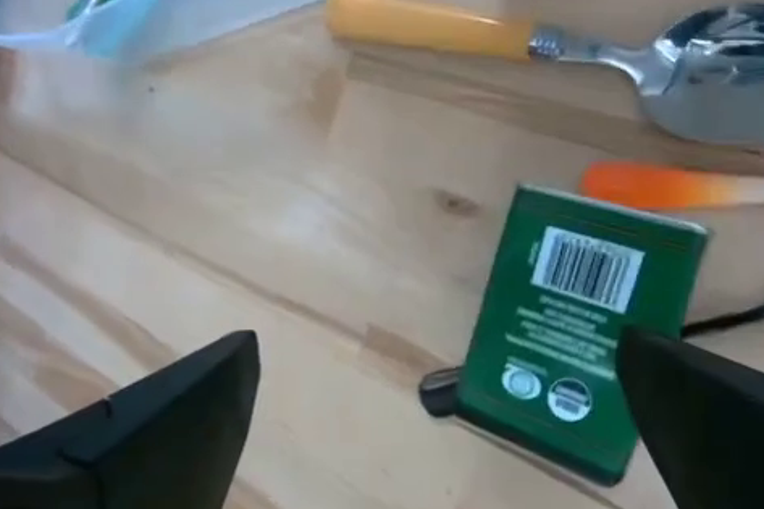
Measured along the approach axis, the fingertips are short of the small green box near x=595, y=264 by 52 millimetres.
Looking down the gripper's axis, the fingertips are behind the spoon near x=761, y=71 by 58 millimetres.
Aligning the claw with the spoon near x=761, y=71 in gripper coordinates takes 89 millimetres to the right and 56 millimetres up.
